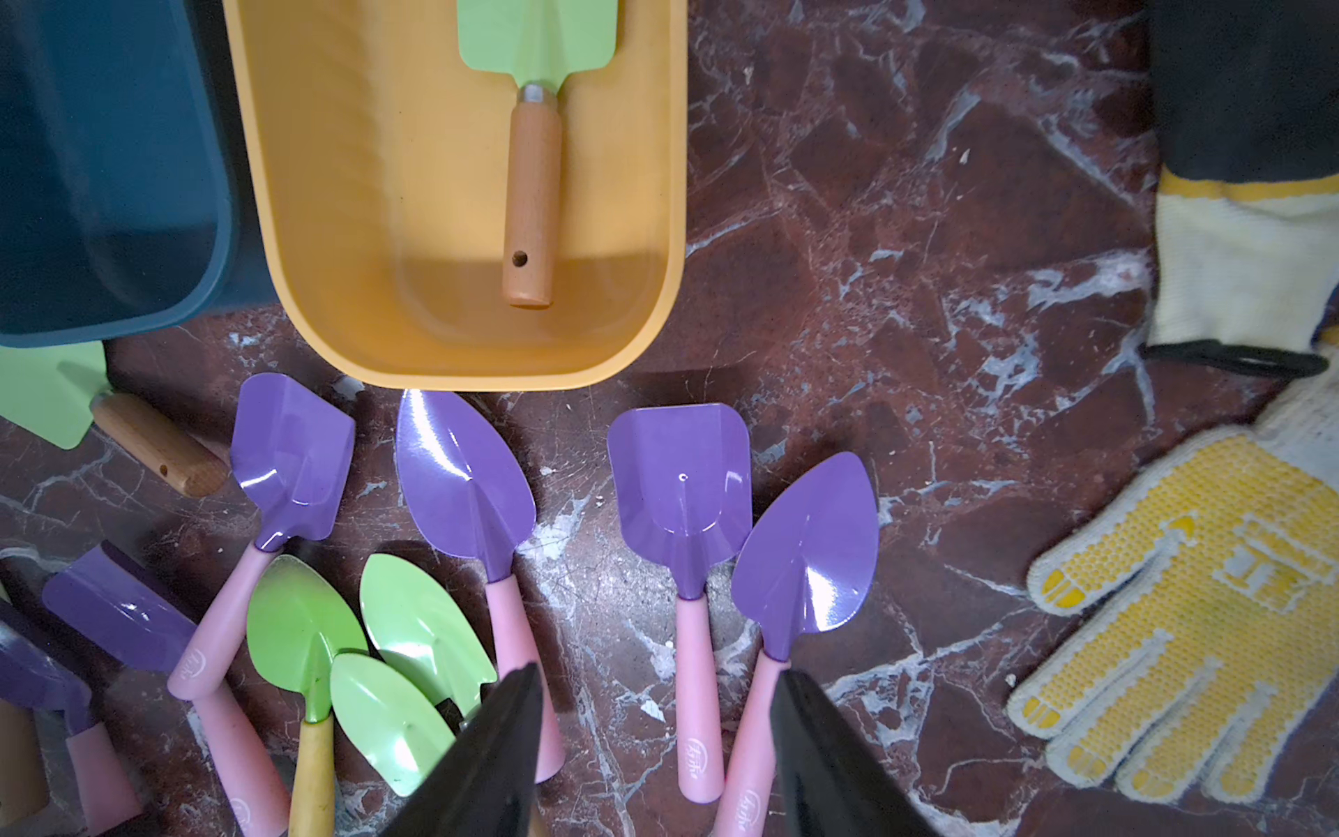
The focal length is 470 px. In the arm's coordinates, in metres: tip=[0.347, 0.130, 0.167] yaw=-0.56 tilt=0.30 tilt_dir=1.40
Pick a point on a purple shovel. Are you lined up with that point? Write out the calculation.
Purple shovel: pixel (681, 460)
Spot straight below the gripper: (691, 472)
Gap right in the image: about -0.005 m
Gap up in the image: about 0.005 m
Image right, in the arm's axes = (cos(yaw), sin(yaw)) = (cos(-0.56), sin(-0.56)) = (0.847, -0.531)
Image up, in the arm's axes = (-sin(yaw), cos(yaw)) = (0.531, 0.847)
Move = gap right * image right + gap up * image up = -0.005 * (0.847, -0.531) + 0.005 * (0.531, 0.847) = (-0.002, 0.007) m
New position = tip + move = (0.347, 0.130) + (-0.002, 0.007) = (0.345, 0.137) m
Length of the move = sqrt((-0.002)^2 + 0.007^2) = 0.007 m
Lined up (within 0.02 m)? 0.007 < 0.02, so yes
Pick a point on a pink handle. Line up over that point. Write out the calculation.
Pink handle: pixel (694, 664)
Spot straight below the gripper: (691, 472)
Gap right in the image: about 0.004 m
Gap up in the image: about -0.099 m
Image right, in the arm's axes = (cos(yaw), sin(yaw)) = (cos(-0.56), sin(-0.56)) = (0.847, -0.531)
Image up, in the arm's axes = (-sin(yaw), cos(yaw)) = (0.531, 0.847)
Move = gap right * image right + gap up * image up = 0.004 * (0.847, -0.531) + (-0.099) * (0.531, 0.847) = (-0.049, -0.086) m
New position = tip + move = (0.347, 0.130) + (-0.049, -0.086) = (0.298, 0.044) m
Length of the move = sqrt((-0.049)^2 + (-0.086)^2) = 0.099 m
Lined up before the move (within 0.02 m)? 0.099 >= 0.02, so no
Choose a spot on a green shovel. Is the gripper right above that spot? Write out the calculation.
Green shovel: pixel (304, 626)
Spot straight below the gripper: (691, 472)
Gap right in the image: about -0.237 m
Gap up in the image: about -0.102 m
Image right, in the arm's axes = (cos(yaw), sin(yaw)) = (cos(-0.56), sin(-0.56)) = (0.847, -0.531)
Image up, in the arm's axes = (-sin(yaw), cos(yaw)) = (0.531, 0.847)
Move = gap right * image right + gap up * image up = -0.237 * (0.847, -0.531) + (-0.102) * (0.531, 0.847) = (-0.255, 0.039) m
New position = tip + move = (0.347, 0.130) + (-0.255, 0.039) = (0.092, 0.169) m
Length of the move = sqrt((-0.255)^2 + 0.039^2) = 0.258 m
Lined up (within 0.02 m)? 0.258 >= 0.02, so no
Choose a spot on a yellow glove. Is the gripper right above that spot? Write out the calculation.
Yellow glove: pixel (1192, 672)
Spot straight below the gripper: (691, 472)
Gap right in the image: about 0.255 m
Gap up in the image: about -0.093 m
Image right, in the arm's axes = (cos(yaw), sin(yaw)) = (cos(-0.56), sin(-0.56)) = (0.847, -0.531)
Image up, in the arm's axes = (-sin(yaw), cos(yaw)) = (0.531, 0.847)
Move = gap right * image right + gap up * image up = 0.255 * (0.847, -0.531) + (-0.093) * (0.531, 0.847) = (0.167, -0.214) m
New position = tip + move = (0.347, 0.130) + (0.167, -0.214) = (0.514, -0.084) m
Length of the move = sqrt(0.167^2 + (-0.214)^2) = 0.271 m
Lined up (within 0.02 m)? 0.271 >= 0.02, so no
